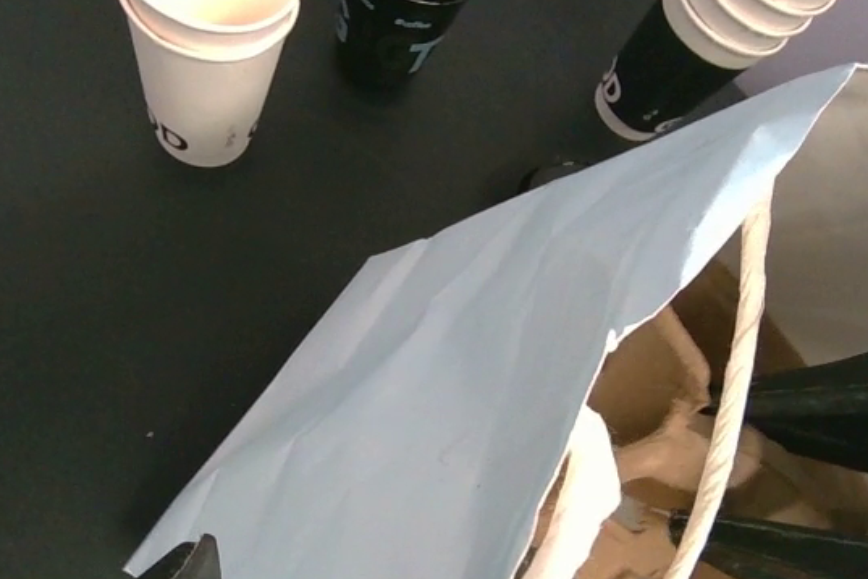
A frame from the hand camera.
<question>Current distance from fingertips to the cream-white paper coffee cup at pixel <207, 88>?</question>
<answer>It's 293 mm.</answer>
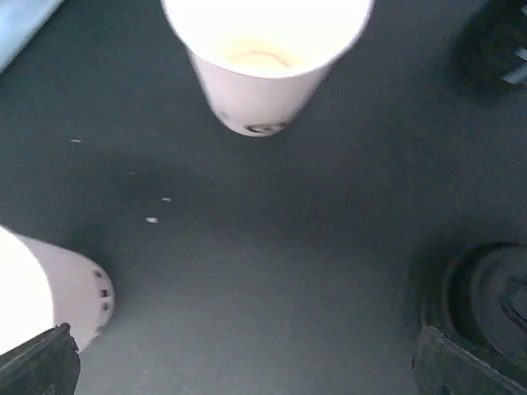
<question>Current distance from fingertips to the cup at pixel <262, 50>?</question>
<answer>It's 215 mm.</answer>
